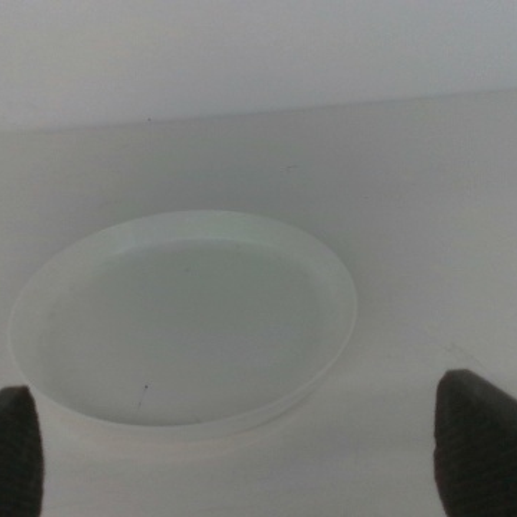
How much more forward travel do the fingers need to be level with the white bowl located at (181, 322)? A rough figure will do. 9 inches
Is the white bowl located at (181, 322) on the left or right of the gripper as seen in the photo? left
